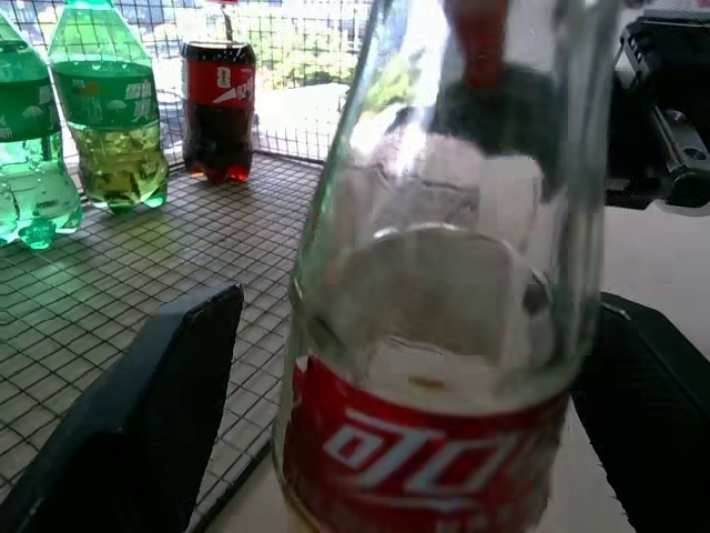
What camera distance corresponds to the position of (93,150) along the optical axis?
0.956ft

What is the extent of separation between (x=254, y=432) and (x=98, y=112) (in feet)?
0.763

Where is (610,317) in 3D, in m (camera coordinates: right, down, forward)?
(0.043, 0.008, 0.073)

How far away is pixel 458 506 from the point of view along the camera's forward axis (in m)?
0.067

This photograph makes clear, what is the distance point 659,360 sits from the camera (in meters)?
0.064

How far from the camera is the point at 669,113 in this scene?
134 millimetres

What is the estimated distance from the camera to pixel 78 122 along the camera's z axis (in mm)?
281

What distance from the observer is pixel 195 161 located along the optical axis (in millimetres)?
384

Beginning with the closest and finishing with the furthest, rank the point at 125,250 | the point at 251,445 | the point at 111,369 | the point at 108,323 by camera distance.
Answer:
the point at 111,369 < the point at 251,445 < the point at 108,323 < the point at 125,250

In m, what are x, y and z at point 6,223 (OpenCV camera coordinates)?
(-0.208, -0.026, 0.255)

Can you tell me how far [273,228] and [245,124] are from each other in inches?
4.54

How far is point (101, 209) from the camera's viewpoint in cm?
32.6

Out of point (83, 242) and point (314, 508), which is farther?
point (83, 242)

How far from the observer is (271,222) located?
0.333 meters

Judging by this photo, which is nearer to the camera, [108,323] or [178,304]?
[178,304]

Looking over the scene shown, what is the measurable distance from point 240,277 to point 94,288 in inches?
3.18

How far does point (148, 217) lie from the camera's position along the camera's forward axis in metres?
0.325

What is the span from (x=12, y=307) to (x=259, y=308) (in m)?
0.128

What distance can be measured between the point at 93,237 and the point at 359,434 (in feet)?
0.954

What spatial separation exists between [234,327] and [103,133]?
26.0cm

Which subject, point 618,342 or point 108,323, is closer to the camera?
point 618,342

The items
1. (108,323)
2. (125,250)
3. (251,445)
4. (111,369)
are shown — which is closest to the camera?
(111,369)

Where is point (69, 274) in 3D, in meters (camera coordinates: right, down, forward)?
(-0.169, 0.005, 0.254)
